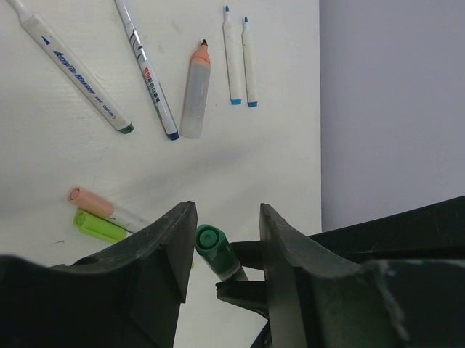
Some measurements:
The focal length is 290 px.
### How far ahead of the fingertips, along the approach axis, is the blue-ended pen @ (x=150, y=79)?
0.13 m.

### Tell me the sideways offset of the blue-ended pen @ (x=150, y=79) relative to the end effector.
Left by 0.07 m.

